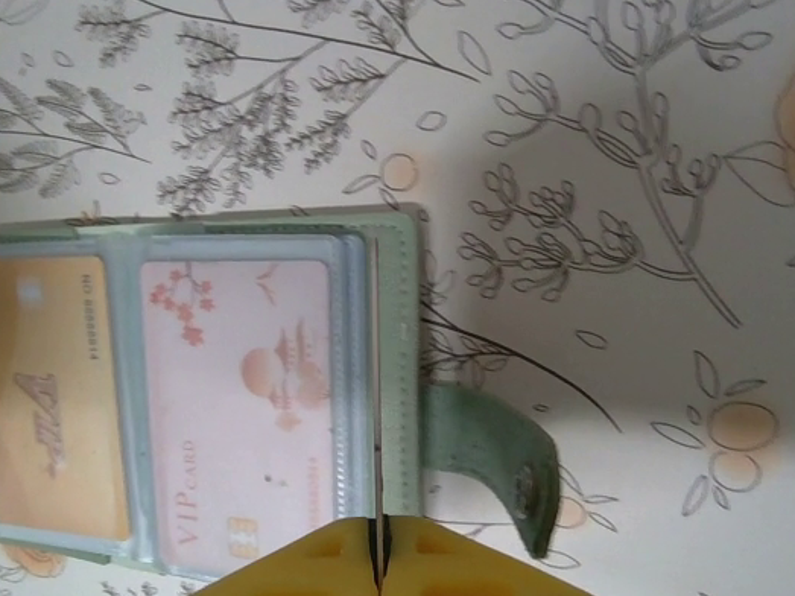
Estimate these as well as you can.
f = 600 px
Is the horizontal gap from the tan-orange card at pixel (40, 415) to the right edge bigger than half the image width? Yes
From the camera's viewpoint, on which side of the pale pink card at pixel (247, 399) is the tan-orange card at pixel (40, 415) not located: right or left? Right
